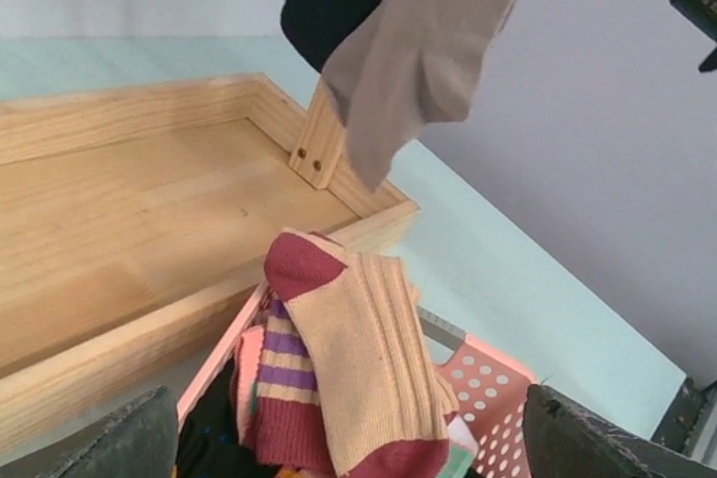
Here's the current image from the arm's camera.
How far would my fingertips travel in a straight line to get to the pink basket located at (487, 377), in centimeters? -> About 33.2 cm
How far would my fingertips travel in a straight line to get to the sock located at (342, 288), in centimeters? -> About 24.6 cm
